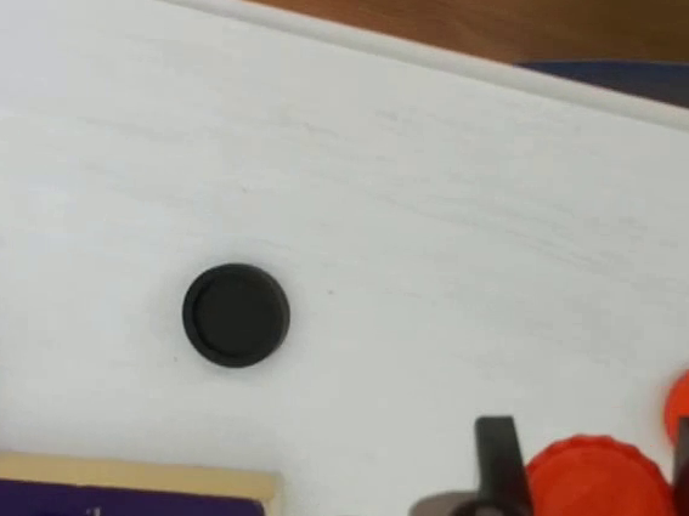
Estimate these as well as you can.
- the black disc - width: 3.1 cm.
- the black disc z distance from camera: 26.4 cm.
